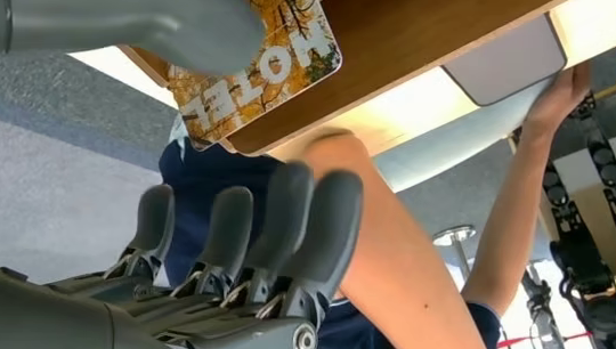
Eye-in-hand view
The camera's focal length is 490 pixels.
**What is the distance between the camera and point x=452, y=335?**
approximately 440 millimeters

**Please determine whether point x=350, y=84 is closer to the camera than point x=439, y=285.**
yes

**What's the depth of point x=415, y=292 in this frame?**
approximately 435 millimeters

**If you measured from the camera, would point x=348, y=159 or point x=412, y=62 be closer?**
point x=412, y=62

**From where this photo was taken, how far away is point x=240, y=179?**
approximately 749 millimeters

**Work out how far point x=452, y=335 is from point x=412, y=62.**
approximately 353 millimeters

**Checking: how far is point x=415, y=292 from point x=350, y=84?**
approximately 317 millimeters

